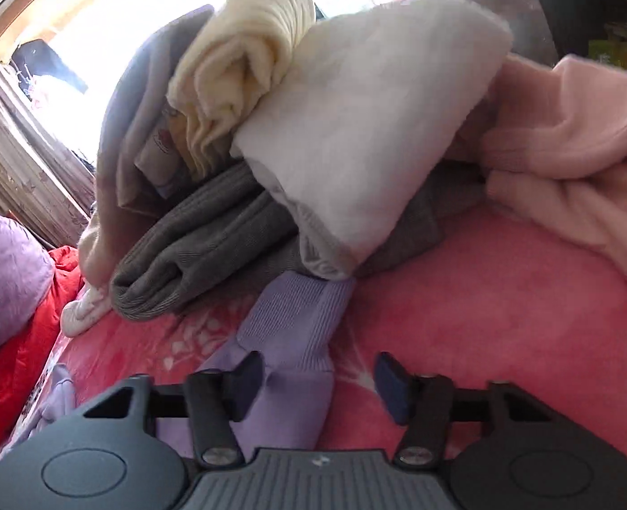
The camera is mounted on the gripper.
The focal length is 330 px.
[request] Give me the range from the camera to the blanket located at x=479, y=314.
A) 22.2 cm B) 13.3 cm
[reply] B
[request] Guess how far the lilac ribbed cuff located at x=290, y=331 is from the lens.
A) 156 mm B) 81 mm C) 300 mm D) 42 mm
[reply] A
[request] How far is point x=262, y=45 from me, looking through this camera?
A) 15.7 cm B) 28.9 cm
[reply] A
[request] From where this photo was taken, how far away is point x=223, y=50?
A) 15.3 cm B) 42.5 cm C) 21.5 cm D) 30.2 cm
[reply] A
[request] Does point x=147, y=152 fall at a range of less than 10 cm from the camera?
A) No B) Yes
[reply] A
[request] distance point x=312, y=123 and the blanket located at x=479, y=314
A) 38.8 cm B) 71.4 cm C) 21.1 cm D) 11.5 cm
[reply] D
